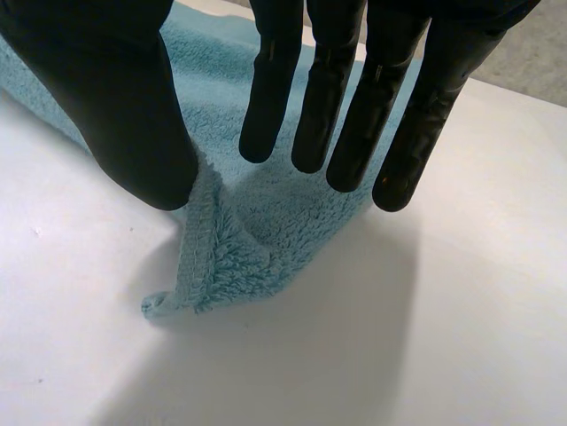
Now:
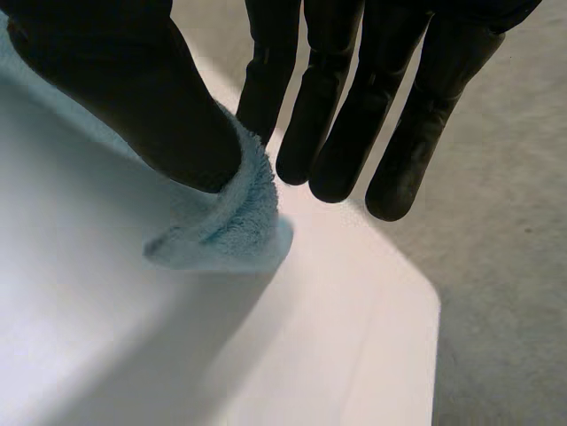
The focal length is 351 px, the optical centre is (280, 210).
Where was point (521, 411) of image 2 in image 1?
out of view
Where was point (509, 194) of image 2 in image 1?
out of view
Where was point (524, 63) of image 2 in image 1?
out of view
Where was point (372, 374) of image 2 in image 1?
out of view
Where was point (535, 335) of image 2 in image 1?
out of view
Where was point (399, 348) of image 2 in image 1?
out of view
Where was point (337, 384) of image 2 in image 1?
out of view
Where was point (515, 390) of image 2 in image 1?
out of view
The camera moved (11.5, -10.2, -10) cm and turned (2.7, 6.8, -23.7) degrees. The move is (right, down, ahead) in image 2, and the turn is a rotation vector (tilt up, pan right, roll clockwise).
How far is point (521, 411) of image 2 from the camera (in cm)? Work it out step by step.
Same point in image 1: out of view, so can't triangulate
Depth: about 74.3 cm
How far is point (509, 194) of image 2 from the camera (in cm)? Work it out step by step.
Same point in image 1: out of view, so can't triangulate
Depth: about 62.6 cm
